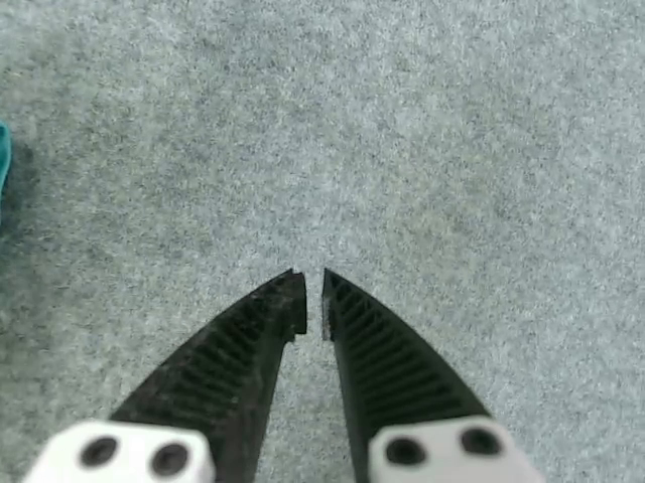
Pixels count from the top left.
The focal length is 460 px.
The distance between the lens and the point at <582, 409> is 32 cm.
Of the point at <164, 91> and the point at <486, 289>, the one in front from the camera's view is the point at <164, 91>.
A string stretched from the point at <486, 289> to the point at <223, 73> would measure 20 cm.
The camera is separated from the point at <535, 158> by 30 cm.
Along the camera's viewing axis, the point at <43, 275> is 22 cm out.
